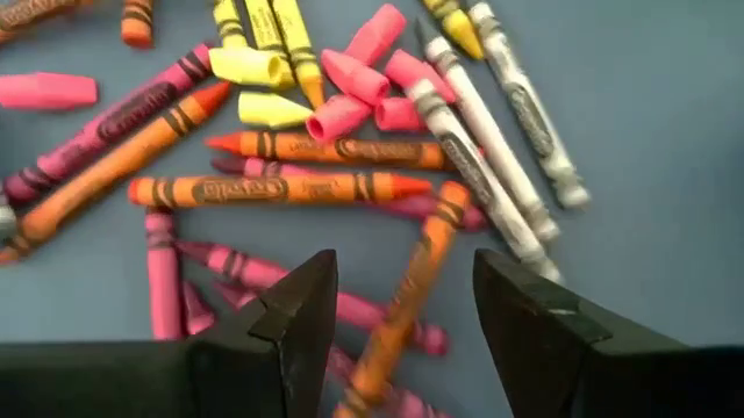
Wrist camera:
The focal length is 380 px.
Input: With a gradient filter shading the lower part of the frame, which of the yellow-orange crayon at pixel (210, 191) or the yellow crayon at pixel (298, 29) receives heavier shading?
Output: The yellow-orange crayon
Input: Measured horizontally, which is nearer the left border of the photo: the orange crayon at pixel (365, 393) or the yellow-orange crayon at pixel (210, 191)?
Output: The yellow-orange crayon
Input: To slide the orange crayon at pixel (365, 393) toward the yellow-orange crayon at pixel (210, 191), which way do I push it, right or left, from the camera's view?
Output: Left
